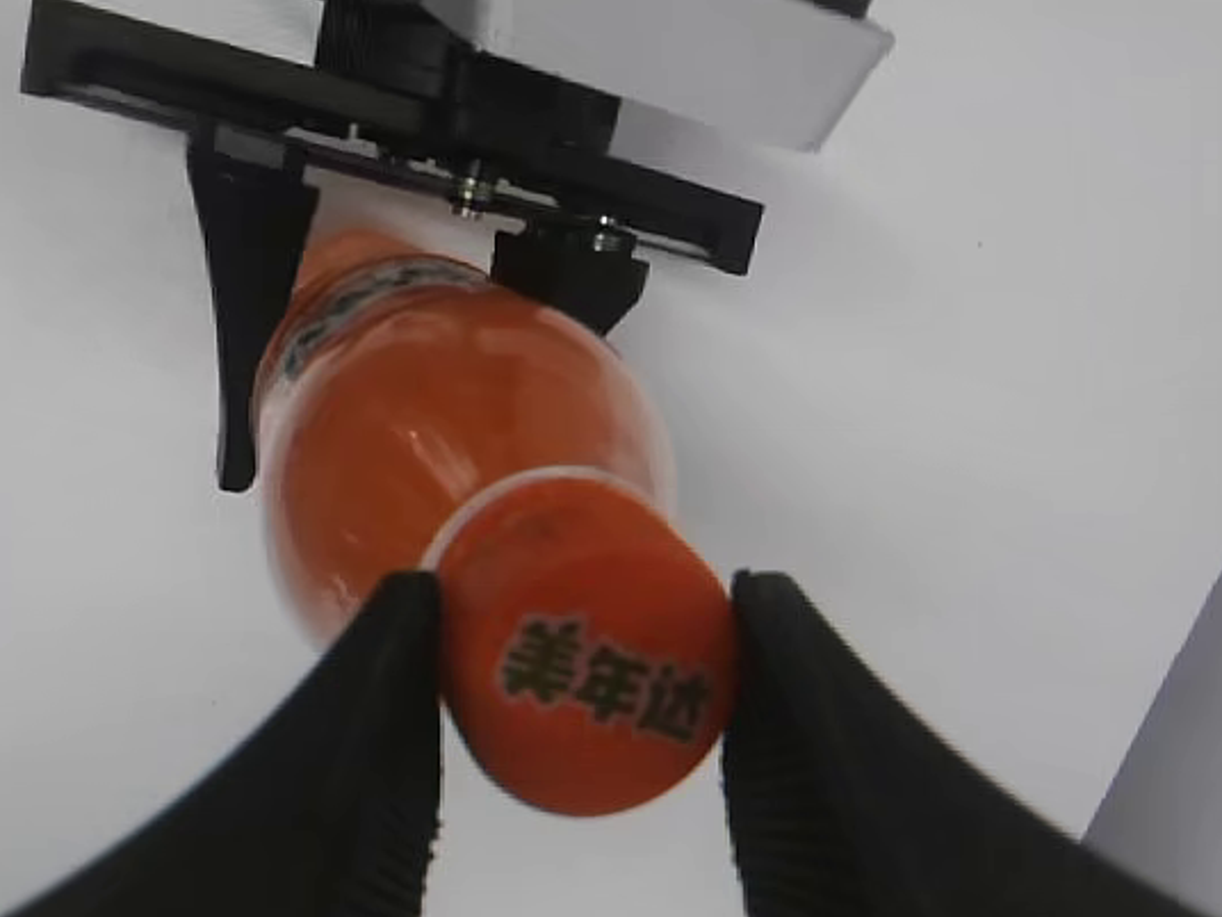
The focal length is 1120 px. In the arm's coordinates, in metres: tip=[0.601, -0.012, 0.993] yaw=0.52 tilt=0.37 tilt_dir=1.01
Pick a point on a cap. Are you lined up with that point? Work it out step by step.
Cap: at (584, 687)
Going straight down, the gripper lands at: (589, 662)
Error right in the picture: about -0.006 m
Error up in the picture: about 0.006 m (as if seen from straight overhead; perspective puts the point's pixel below the landing spot)
Picture right, in the arm's axes = (cos(yaw), sin(yaw)) = (cos(0.52), sin(0.52)) = (0.868, 0.497)
Picture up, in the arm's axes = (-sin(yaw), cos(yaw)) = (-0.497, 0.868)
Move = error right * picture right + error up * picture up = -0.006 * (0.868, 0.497) + 0.006 * (-0.497, 0.868) = (-0.008, 0.002) m
Target = tip + move = (0.601, -0.012) + (-0.008, 0.002) = (0.593, -0.010) m
Length of the move = sqrt((-0.008)^2 + 0.002^2) = 0.008 m
Lined up (within 0.02 m)? 0.008 < 0.02, so yes
